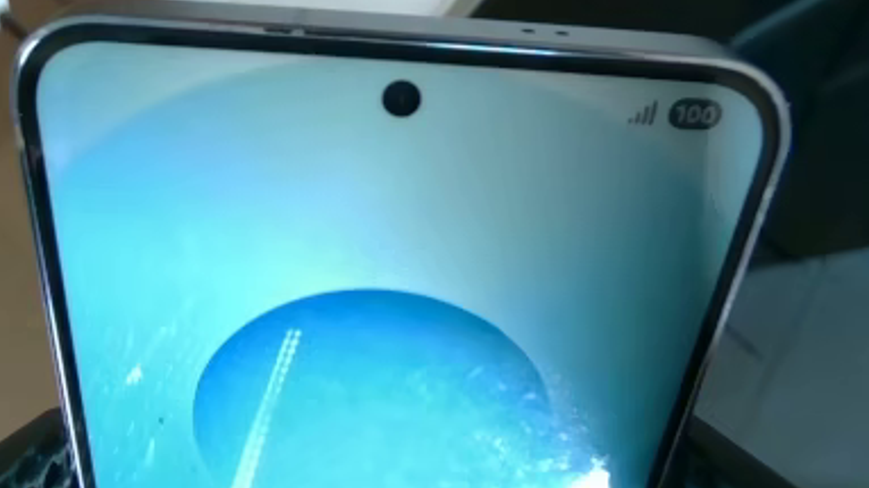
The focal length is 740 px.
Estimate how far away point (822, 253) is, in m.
1.735
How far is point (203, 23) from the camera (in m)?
0.064
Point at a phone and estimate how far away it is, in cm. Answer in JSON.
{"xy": [395, 221], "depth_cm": 7.2}
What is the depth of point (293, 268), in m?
0.075
